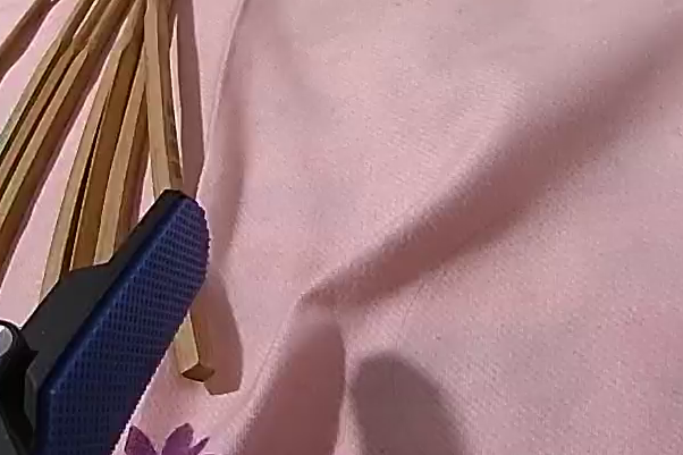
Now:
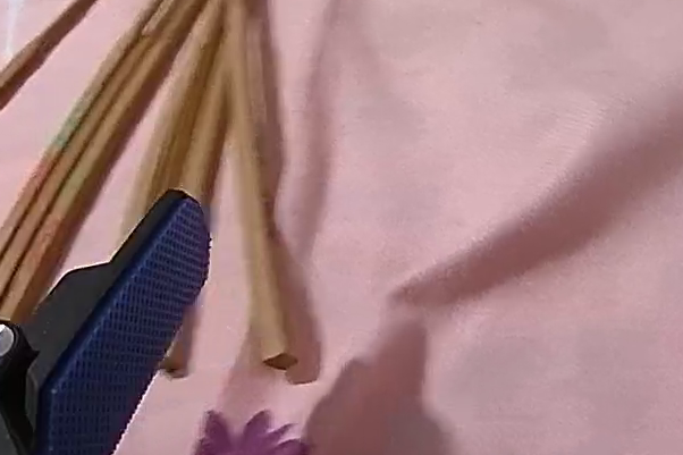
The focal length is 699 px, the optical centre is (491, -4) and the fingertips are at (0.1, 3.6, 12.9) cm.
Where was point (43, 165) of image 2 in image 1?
out of view
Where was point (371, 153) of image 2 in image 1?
[287, 149]
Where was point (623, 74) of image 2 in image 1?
[544, 47]
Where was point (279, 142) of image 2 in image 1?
[197, 144]
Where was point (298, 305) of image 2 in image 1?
[216, 313]
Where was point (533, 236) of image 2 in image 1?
[448, 227]
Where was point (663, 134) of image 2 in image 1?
[585, 109]
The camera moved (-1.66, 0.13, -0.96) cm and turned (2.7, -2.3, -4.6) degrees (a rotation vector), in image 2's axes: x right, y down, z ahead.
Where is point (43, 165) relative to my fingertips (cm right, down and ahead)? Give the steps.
Same point in image 1: out of view, so can't triangulate
Estimated depth ≈ 18.0 cm
Right of the camera ≈ -13.9 cm
Down from the camera ≈ 5.2 cm
Offset = (right, down, depth) − fingertips = (-13.9, 5.2, 18.0) − (0.1, 3.6, 12.9) = (-14.0, 1.6, 5.1) cm
Between the fingers? no
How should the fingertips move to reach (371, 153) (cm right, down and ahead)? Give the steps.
Same point in image 1: (287, 149)
Lens distortion: too large to triangulate
Estimated depth ≈ 17.8 cm
Right of the camera ≈ -3.2 cm
Down from the camera ≈ 4.1 cm
Offset = (right, down, depth) − fingertips = (-3.2, 4.1, 17.8) − (0.1, 3.6, 12.9) = (-3.3, 0.5, 4.9) cm
Between the fingers? no
